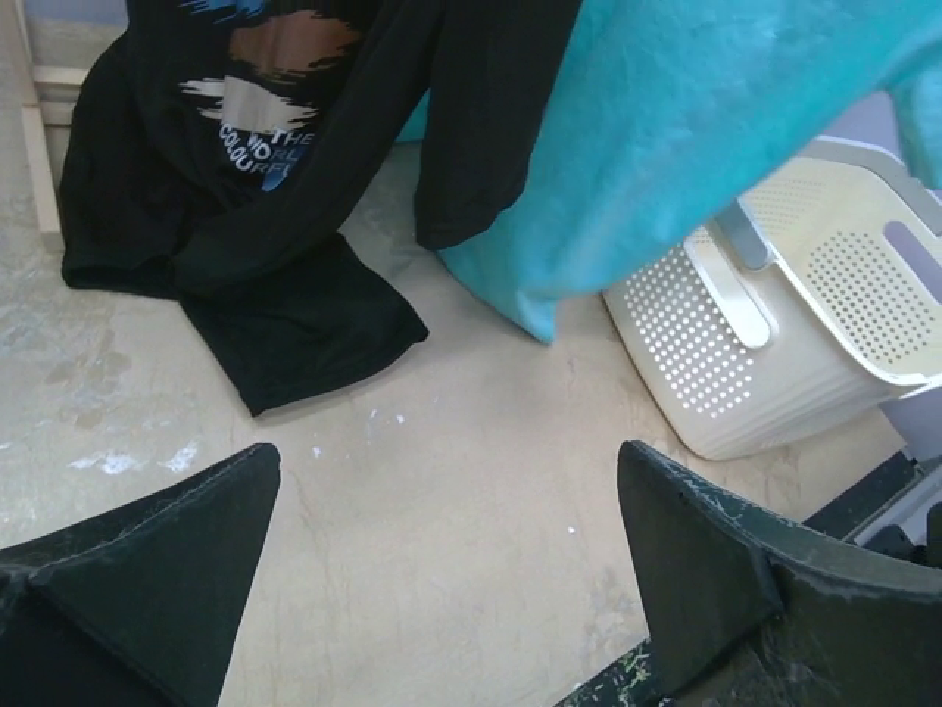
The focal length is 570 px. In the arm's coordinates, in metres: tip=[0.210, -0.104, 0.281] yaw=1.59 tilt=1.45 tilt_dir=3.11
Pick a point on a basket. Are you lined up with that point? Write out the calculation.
Basket: at (792, 315)
Where the gripper would land, going straight down: (297, 627)
Offset right in the picture ≈ 0.301 m
Offset up in the picture ≈ 0.201 m
Picture right, in the arm's axes = (cos(yaw), sin(yaw)) = (cos(1.59), sin(1.59)) = (-0.019, 1.000)
Picture up, in the arm's axes = (-sin(yaw), cos(yaw)) = (-1.000, -0.019)
Move = offset right × picture right + offset up × picture up = 0.301 × (-0.019, 1.000) + 0.201 × (-1.000, -0.019) = (-0.207, 0.297) m
New position = tip + move = (0.210, -0.104) + (-0.207, 0.297) = (0.003, 0.193) m
Length of the move = √((-0.207)² + 0.297²) = 0.362 m
Lined up (within 0.02 m)? 0.362 ≥ 0.02, so no
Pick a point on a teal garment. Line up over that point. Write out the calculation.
Teal garment: at (682, 99)
Where the gripper would land, going straight down: (297, 627)
Offset right in the picture ≈ 0.135 m
Offset up in the picture ≈ 0.240 m
Picture right, in the arm's axes = (cos(yaw), sin(yaw)) = (cos(1.59), sin(1.59)) = (-0.019, 1.000)
Picture up, in the arm's axes = (-sin(yaw), cos(yaw)) = (-1.000, -0.019)
Move = offset right × picture right + offset up × picture up = 0.135 × (-0.019, 1.000) + 0.240 × (-1.000, -0.019) = (-0.243, 0.130) m
New position = tip + move = (0.210, -0.104) + (-0.243, 0.130) = (-0.033, 0.026) m
Length of the move = √((-0.243)² + 0.130²) = 0.276 m
Lined up before moving (within 0.02 m)? 0.276 ≥ 0.02, so no
